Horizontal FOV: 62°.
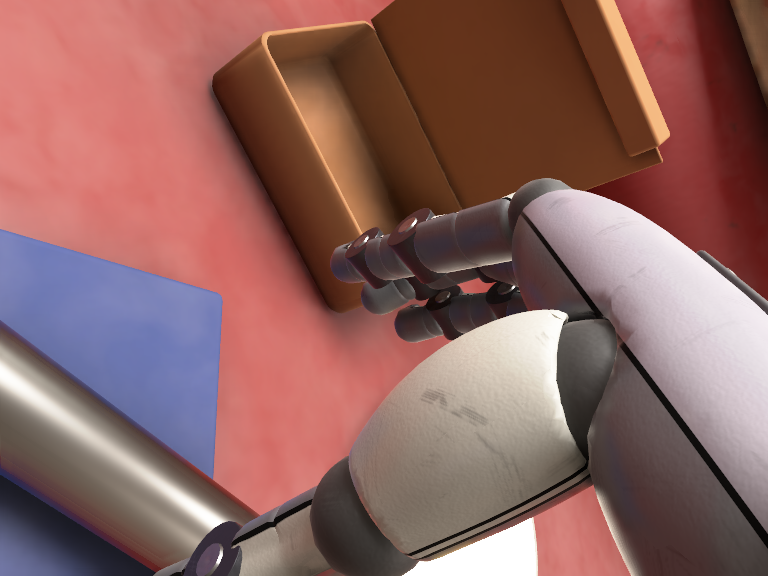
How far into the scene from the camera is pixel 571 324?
0.085 metres

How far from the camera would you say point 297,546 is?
97 millimetres

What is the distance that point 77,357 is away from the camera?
9.42 inches

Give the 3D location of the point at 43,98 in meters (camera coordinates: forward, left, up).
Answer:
(0.289, 0.154, 0.086)

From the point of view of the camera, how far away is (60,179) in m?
0.284

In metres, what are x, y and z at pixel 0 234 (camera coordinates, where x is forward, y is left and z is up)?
(0.231, 0.138, 0.019)

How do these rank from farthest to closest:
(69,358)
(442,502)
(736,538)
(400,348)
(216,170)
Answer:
(400,348) → (216,170) → (69,358) → (442,502) → (736,538)

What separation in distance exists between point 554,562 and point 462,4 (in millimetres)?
416

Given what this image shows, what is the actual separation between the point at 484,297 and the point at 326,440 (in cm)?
21.4

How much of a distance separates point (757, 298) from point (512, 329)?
3.1 centimetres

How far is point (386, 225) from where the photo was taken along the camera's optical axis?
0.457 meters

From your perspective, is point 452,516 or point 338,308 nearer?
point 452,516

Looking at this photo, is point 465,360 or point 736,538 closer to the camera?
point 736,538

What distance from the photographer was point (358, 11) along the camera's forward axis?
519 mm

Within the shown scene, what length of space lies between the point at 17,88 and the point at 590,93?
0.290m

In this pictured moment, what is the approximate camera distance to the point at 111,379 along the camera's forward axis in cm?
24.7

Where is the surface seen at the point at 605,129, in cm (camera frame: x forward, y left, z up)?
(36.5, -12.6, 9.0)

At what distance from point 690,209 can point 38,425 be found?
0.535 m

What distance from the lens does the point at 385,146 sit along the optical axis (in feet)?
1.508

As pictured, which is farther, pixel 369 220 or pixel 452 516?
pixel 369 220

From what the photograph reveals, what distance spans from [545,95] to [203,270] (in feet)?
0.725

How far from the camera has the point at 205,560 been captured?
0.348 ft

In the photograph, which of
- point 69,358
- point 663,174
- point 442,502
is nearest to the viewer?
point 442,502
